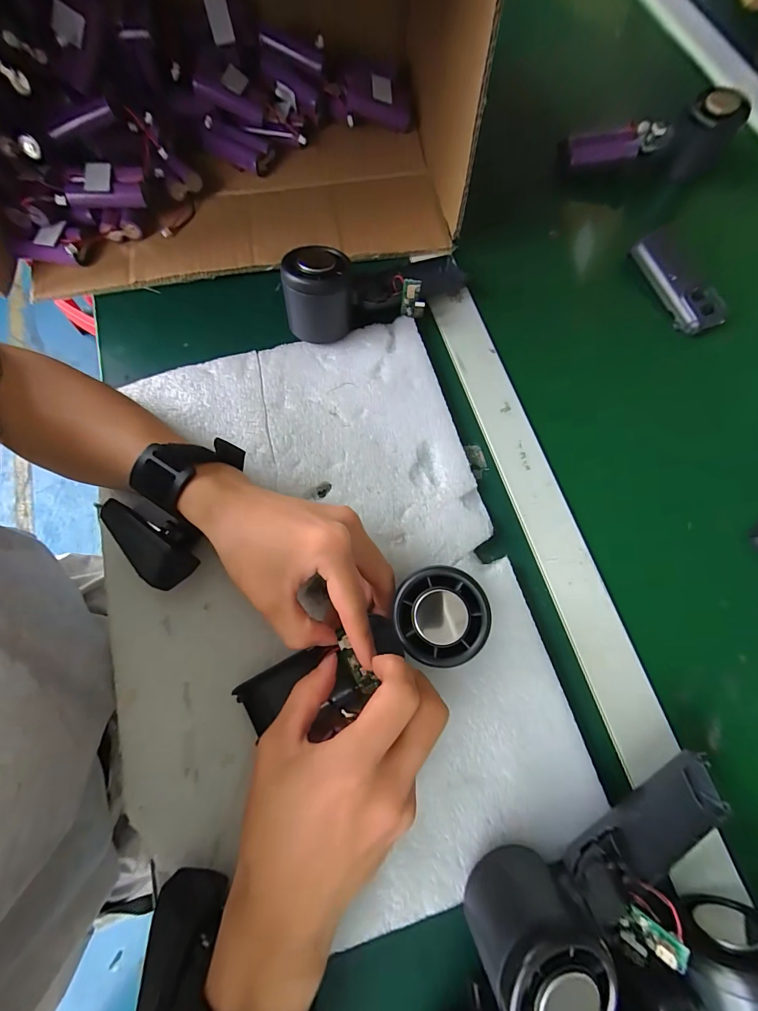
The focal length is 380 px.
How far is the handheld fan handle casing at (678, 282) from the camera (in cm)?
34.9
